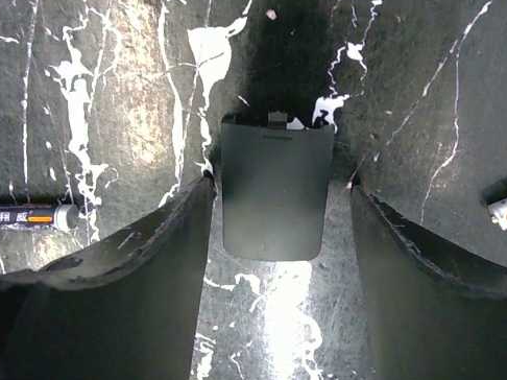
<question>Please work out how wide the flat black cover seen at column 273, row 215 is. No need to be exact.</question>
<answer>roughly 4 cm</answer>
